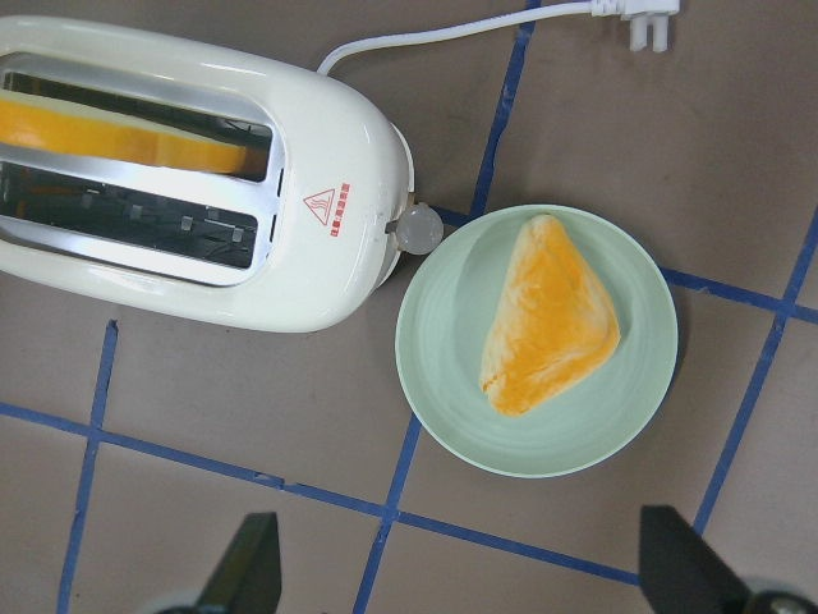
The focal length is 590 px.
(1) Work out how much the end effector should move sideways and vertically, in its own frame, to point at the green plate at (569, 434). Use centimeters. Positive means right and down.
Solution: 10.6, 6.5
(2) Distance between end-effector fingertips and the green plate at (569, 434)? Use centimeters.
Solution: 30.9
